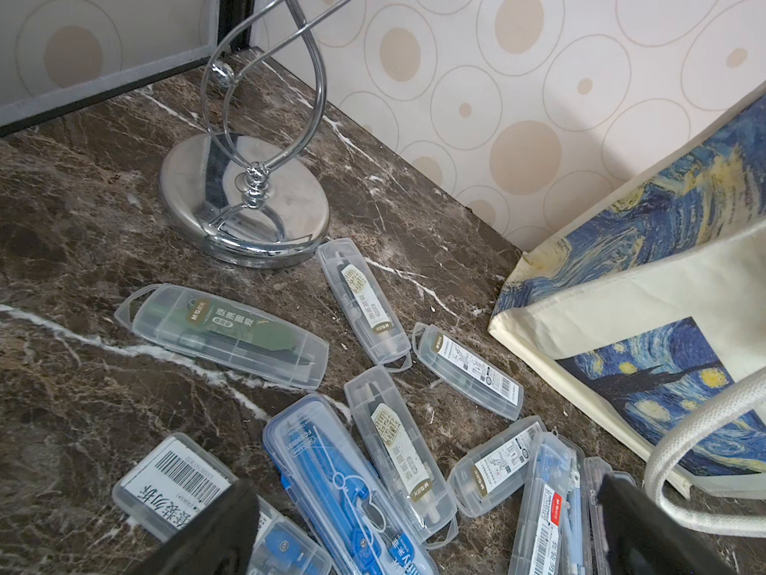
Prompt: How far laterally do the gripper fingers have to travel to be aligned with the chrome stand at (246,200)?
A. 16 cm left
B. 16 cm right
Response: A

Prompt: What distance is the chrome stand from the camera at?
A. 31 cm
B. 19 cm
Response: A

Prompt: What side-to-side motion aligns the claw with the bag at (680,291)?
A. 20 cm left
B. 20 cm right
Response: B

Prompt: Compute the distance along the gripper's forward axis from the finger tips to the bag at (680,291).
A. 2 cm
B. 19 cm
C. 4 cm
D. 9 cm
Response: B

